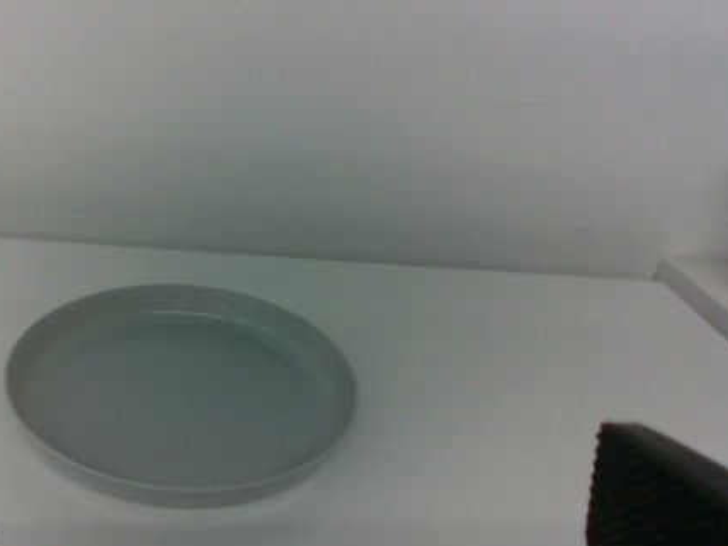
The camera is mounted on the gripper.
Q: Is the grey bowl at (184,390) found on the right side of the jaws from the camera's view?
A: No
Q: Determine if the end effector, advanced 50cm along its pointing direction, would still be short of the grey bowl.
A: No
